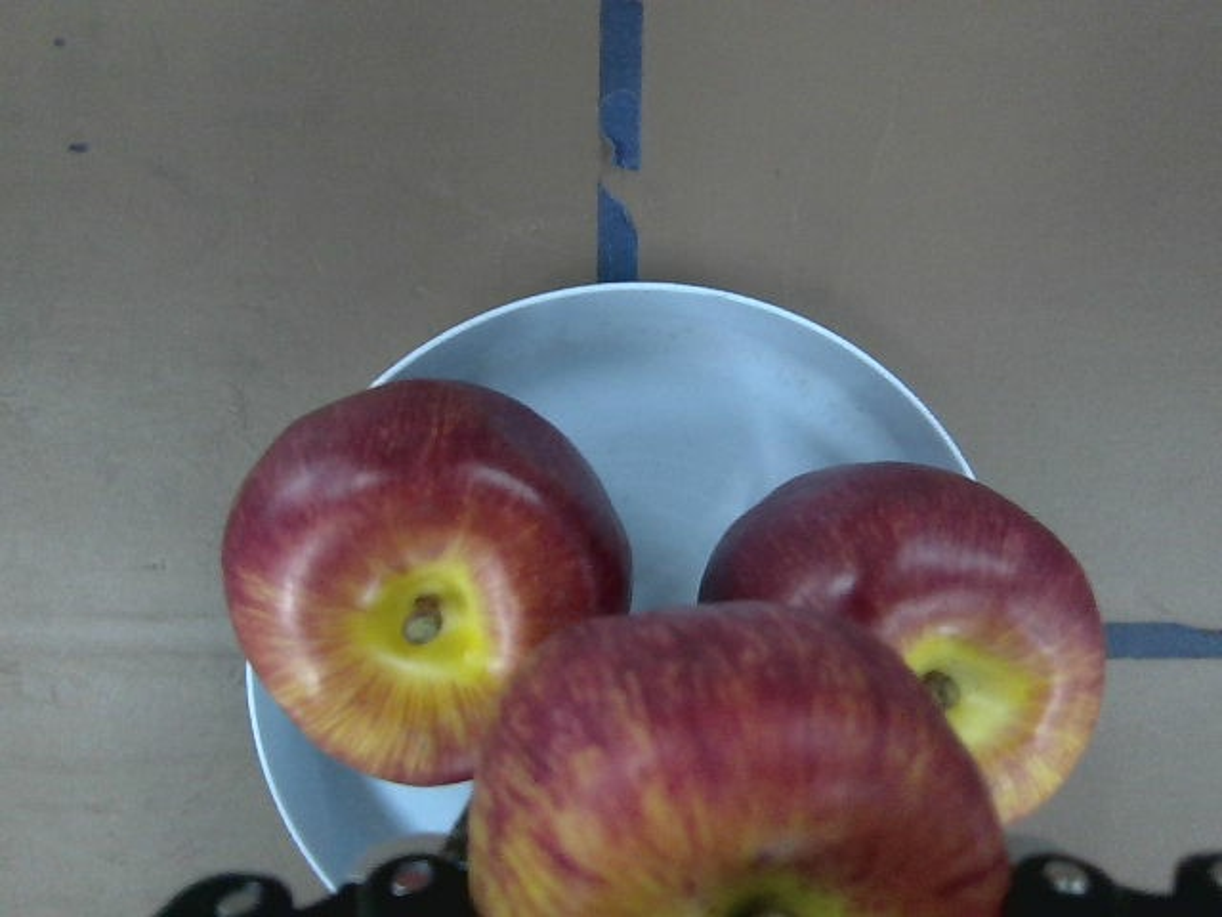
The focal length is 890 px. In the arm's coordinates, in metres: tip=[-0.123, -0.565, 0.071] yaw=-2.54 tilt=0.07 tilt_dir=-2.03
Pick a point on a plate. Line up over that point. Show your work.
Plate: pixel (697, 396)
Going straight down, the gripper lands at: (646, 663)
Error right in the image ≈ 0.013 m
Error up in the image ≈ 0.069 m
Image right, in the arm's axes = (cos(yaw), sin(yaw)) = (cos(-2.54), sin(-2.54)) = (-0.824, -0.566)
Image up, in the arm's axes = (-sin(yaw), cos(yaw)) = (0.566, -0.824)
Move = error right · image right + error up · image up = 0.013 · (-0.824, -0.566) + 0.069 · (0.566, -0.824) = (0.028, -0.064) m
Target = tip + move = (-0.123, -0.565) + (0.028, -0.064) = (-0.095, -0.629) m
Length of the move = √(0.028² + (-0.064)²) = 0.070 m
Lined up already (within 0.02 m)? 0.070 ≥ 0.02, so no
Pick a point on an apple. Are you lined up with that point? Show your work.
Apple: pixel (422, 526)
Going straight down, the gripper lands at: (646, 663)
Error right in the image ≈ -0.043 m
Error up in the image ≈ 0.048 m
Image right, in the arm's axes = (cos(yaw), sin(yaw)) = (cos(-2.54), sin(-2.54)) = (-0.824, -0.566)
Image up, in the arm's axes = (-sin(yaw), cos(yaw)) = (0.566, -0.824)
Move = error right · image right + error up · image up = -0.043 · (-0.824, -0.566) + 0.048 · (0.566, -0.824) = (0.063, -0.015) m
Target = tip + move = (-0.123, -0.565) + (0.063, -0.015) = (-0.060, -0.580) m
Length of the move = √(0.063² + (-0.015)²) = 0.065 m
Lined up (within 0.02 m)? 0.065 ≥ 0.02, so no
